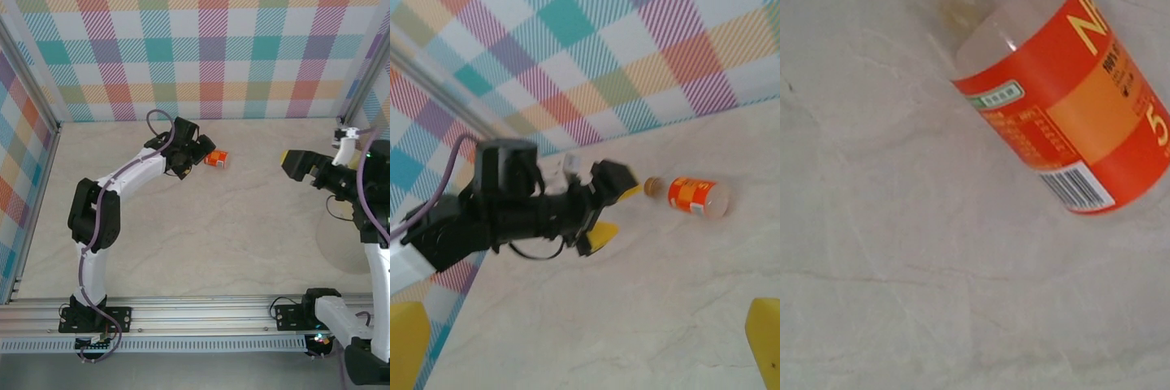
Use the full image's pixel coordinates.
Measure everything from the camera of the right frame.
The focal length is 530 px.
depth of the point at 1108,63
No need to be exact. In camera coordinates, the point at 1108,63 has a depth of 7 inches.
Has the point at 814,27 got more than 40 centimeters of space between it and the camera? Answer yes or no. No
